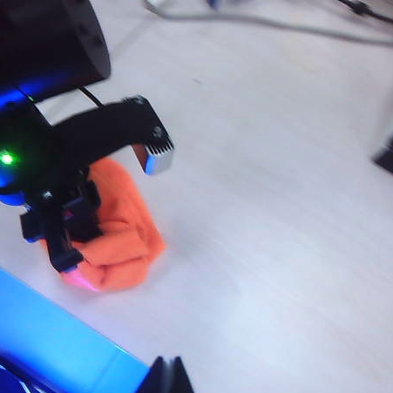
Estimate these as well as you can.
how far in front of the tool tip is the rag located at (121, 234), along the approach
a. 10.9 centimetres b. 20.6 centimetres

b. 20.6 centimetres

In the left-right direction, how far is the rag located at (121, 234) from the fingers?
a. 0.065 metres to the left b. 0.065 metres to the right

a. 0.065 metres to the left

